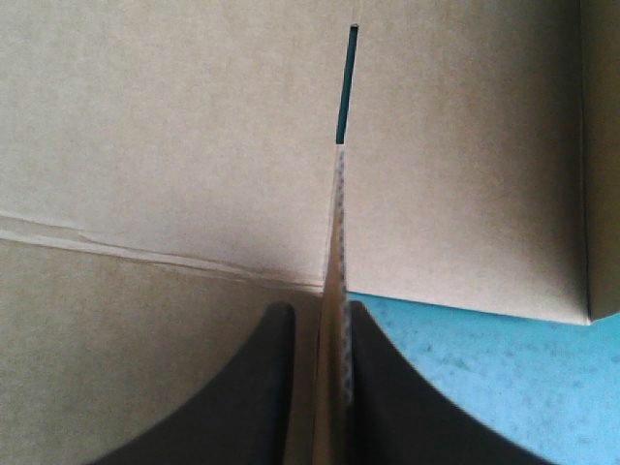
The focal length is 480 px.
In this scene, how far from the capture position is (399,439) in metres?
0.065

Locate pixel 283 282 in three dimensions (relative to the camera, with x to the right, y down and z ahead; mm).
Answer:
(-8, 23, 155)

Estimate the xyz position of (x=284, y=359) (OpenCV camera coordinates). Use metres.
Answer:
(-0.005, 0.029, 0.093)

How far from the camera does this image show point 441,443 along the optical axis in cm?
6.4

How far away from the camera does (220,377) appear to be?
0.275 ft

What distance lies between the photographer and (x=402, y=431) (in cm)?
6.7

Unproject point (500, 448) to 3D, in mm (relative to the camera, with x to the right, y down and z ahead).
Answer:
(25, 31, 62)

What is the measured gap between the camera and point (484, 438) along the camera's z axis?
2.57 inches

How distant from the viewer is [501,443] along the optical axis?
0.064 metres

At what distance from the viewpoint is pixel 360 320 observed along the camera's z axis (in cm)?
10.6

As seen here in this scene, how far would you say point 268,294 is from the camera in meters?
0.152

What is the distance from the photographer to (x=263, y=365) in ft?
0.286
